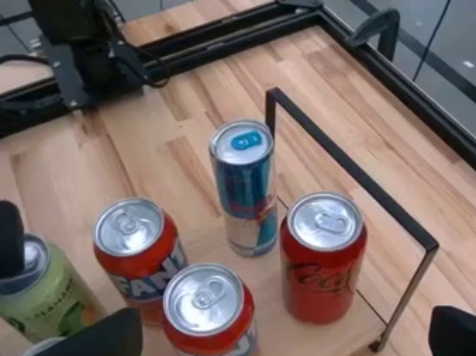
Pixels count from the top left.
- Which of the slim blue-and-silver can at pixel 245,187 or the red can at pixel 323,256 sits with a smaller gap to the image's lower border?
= the red can
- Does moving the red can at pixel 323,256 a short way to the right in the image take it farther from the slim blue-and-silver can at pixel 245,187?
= yes
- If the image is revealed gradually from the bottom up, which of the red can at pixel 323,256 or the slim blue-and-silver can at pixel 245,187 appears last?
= the slim blue-and-silver can
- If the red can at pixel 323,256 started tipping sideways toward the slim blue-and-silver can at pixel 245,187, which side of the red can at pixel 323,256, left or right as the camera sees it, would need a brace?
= left
